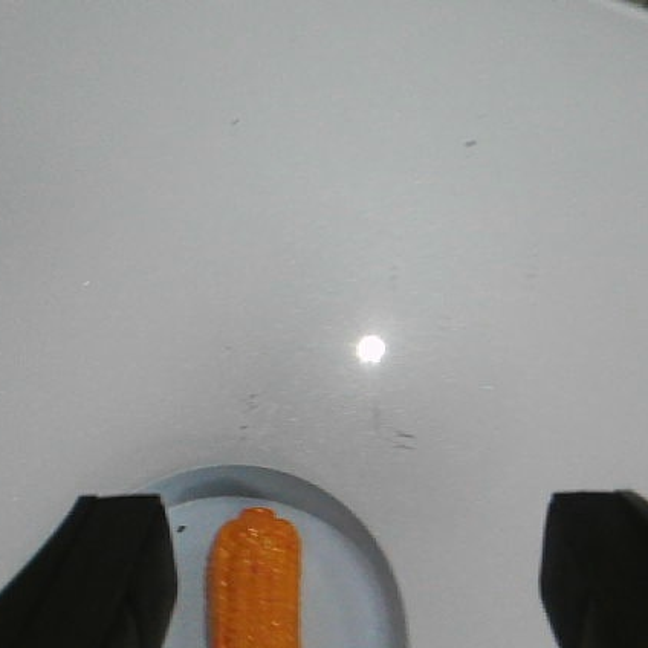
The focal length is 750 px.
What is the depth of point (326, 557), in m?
0.388
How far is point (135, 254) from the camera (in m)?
0.469
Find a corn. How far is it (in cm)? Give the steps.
Location: (254, 564)
Edges: (210, 621), (298, 620)
Size in pixels = √((298 − 210)² + (621 − 620)²) = 88 px
True size ≈ 4.0 cm
Distance from the camera = focal length × true size / size in pixels = 750 × 4.0 / 88 = 34.1 cm
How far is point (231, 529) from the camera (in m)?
0.355
